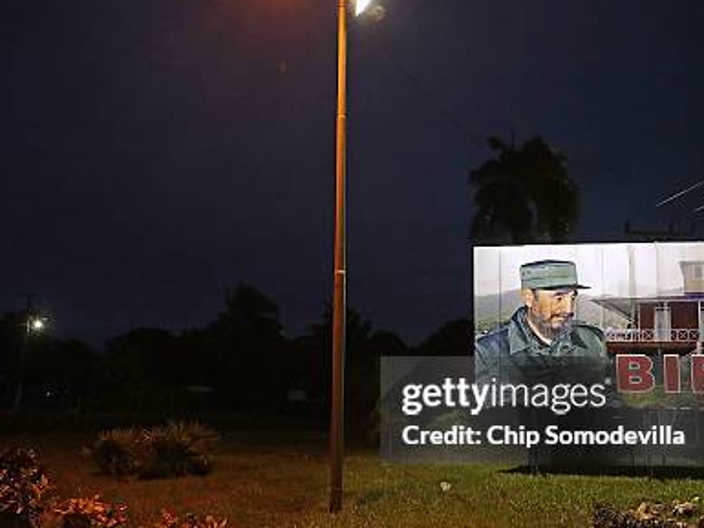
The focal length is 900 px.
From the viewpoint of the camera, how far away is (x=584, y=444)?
55.0 ft

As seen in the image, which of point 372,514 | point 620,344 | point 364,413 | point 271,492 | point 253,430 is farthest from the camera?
point 253,430

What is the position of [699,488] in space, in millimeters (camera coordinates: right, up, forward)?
(5348, -3482, 14238)

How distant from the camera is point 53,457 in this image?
22898 millimetres

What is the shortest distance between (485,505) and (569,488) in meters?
2.17

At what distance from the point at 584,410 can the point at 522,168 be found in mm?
17270

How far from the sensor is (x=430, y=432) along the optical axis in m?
17.6

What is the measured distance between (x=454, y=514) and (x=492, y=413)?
579 cm

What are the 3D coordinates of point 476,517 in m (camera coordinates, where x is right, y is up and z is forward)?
(1.58, -3.25, 11.55)

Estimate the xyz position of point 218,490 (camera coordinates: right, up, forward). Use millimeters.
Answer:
(-2341, -3983, 15507)

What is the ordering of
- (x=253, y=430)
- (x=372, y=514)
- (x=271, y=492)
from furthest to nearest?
1. (x=253, y=430)
2. (x=271, y=492)
3. (x=372, y=514)

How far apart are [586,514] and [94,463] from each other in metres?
11.8

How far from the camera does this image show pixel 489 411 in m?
17.5

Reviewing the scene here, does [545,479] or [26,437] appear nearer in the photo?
[545,479]

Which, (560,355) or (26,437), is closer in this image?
(560,355)

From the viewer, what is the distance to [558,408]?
17005 millimetres

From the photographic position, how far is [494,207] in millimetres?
32991

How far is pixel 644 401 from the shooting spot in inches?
677

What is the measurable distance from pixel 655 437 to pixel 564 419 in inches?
62.7

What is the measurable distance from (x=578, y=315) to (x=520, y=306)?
1.23m

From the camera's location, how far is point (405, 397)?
17.5 meters

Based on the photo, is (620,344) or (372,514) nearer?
(372,514)

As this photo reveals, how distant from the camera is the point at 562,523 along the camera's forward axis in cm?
1100
